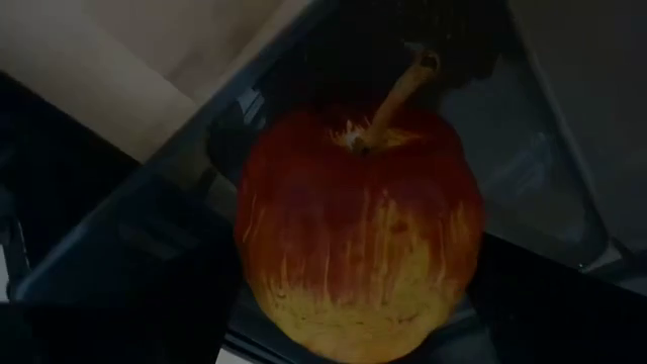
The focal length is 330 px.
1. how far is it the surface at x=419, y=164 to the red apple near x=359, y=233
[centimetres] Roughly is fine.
2 centimetres
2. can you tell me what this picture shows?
a dim close-up of a red and yellow apple over a dark, shiny tray-like surface, with dark gripper parts on either side and a light brown surface at the top left.
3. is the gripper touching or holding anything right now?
looks like an apple
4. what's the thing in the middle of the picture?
it's a red and yellow apple with a stem sticking up.
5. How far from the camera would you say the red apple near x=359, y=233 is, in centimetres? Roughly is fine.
8 centimetres
